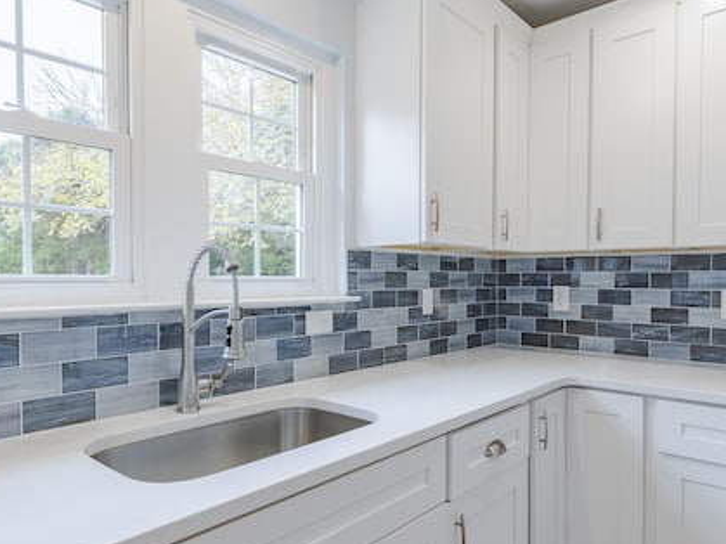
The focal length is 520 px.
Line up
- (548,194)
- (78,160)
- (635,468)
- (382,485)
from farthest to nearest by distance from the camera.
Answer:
(548,194)
(635,468)
(78,160)
(382,485)

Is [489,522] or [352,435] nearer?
[352,435]

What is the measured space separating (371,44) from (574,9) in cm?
112

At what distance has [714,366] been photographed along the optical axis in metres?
2.16

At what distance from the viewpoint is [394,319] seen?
2249 millimetres

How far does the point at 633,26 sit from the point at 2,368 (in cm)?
245

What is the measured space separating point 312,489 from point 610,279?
1.99m

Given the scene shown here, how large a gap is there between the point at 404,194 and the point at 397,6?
26.9 inches

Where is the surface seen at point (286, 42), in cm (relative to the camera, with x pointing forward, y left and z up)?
(190, 27, 81)

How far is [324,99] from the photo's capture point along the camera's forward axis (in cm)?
203

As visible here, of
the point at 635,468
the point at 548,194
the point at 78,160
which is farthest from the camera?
the point at 548,194

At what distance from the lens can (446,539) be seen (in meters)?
1.35

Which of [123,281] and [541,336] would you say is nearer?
[123,281]

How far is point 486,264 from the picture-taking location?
2803mm

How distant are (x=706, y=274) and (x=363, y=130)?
62.0 inches

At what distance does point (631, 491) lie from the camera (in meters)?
1.78

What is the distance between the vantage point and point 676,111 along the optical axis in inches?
80.8

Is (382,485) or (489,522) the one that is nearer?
(382,485)

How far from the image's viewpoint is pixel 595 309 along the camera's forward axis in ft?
8.30

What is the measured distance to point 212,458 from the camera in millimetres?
1404

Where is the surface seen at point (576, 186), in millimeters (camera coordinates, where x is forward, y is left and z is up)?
(2309, -934, 371)

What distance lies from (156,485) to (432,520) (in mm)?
715

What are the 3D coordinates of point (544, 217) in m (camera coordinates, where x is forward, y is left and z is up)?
(2.39, -0.83, 0.24)
